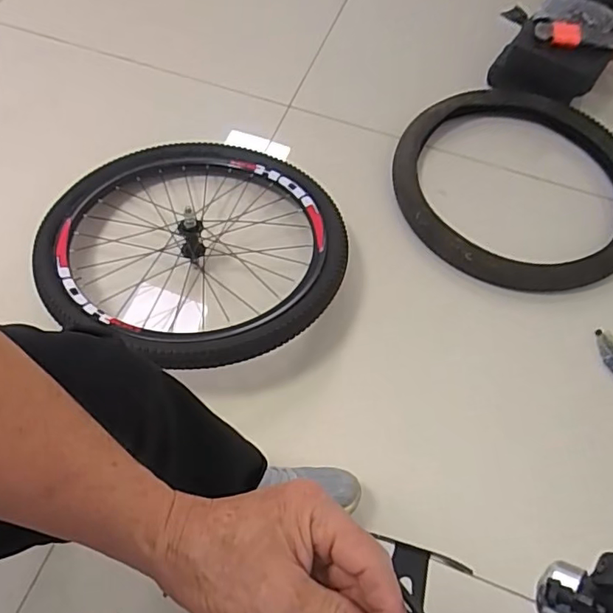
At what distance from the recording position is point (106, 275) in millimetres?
917

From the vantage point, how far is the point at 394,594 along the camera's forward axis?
0.842ft

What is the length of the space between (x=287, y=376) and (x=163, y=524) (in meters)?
0.646

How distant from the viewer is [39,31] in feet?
4.314

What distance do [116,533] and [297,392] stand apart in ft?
2.141

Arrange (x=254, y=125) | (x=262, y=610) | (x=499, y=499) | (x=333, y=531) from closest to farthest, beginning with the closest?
(x=262, y=610) → (x=333, y=531) → (x=499, y=499) → (x=254, y=125)

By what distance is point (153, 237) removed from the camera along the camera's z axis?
0.966 m

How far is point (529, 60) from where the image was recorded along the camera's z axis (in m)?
1.207

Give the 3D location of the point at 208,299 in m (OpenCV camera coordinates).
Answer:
(-0.174, -0.009, 0.938)

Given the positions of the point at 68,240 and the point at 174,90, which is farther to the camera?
the point at 174,90

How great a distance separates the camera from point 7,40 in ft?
4.309

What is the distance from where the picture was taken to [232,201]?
1091 millimetres

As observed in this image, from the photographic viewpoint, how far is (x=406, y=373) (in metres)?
0.932

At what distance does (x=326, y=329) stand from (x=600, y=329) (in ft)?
1.559

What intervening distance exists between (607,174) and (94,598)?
120.7 centimetres

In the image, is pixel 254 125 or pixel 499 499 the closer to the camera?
pixel 499 499

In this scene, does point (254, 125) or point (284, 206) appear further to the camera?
point (254, 125)

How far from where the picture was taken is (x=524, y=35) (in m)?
1.245

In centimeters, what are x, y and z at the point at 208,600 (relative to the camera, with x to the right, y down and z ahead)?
(-4.7, 14.2, 24.5)

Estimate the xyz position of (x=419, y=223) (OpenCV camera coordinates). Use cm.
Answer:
(20.4, -14.8, 104.8)

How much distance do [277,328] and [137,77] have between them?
85.7 centimetres

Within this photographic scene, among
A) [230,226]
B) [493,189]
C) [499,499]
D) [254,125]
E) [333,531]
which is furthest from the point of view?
[254,125]

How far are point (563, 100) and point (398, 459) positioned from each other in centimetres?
84.5
